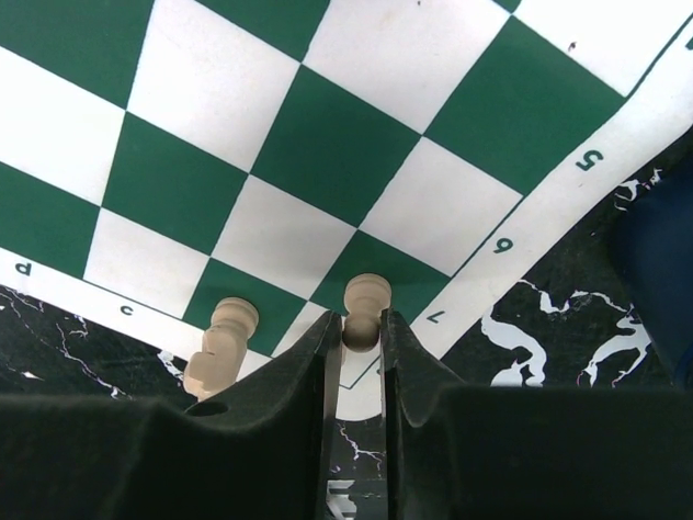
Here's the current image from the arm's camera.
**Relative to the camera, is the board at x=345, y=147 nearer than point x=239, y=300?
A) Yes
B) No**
A

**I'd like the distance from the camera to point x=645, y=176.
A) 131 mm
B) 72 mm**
A

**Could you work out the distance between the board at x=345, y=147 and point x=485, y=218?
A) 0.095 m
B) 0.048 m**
B

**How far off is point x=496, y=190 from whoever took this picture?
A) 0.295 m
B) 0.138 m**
B

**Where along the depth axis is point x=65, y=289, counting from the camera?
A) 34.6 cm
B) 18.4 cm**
B

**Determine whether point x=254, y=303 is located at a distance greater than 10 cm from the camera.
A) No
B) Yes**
B

